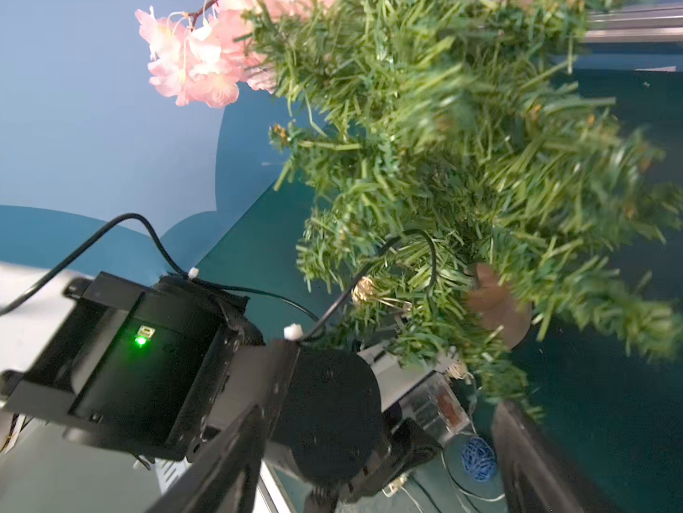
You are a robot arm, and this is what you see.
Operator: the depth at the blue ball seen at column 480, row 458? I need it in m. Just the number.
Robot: 0.292
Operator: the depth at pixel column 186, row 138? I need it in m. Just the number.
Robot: 0.670
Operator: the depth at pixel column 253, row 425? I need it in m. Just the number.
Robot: 0.092
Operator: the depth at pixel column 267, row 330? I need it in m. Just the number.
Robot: 0.521
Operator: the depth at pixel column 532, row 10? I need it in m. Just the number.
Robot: 0.125
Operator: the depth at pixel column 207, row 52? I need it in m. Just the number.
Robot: 0.276
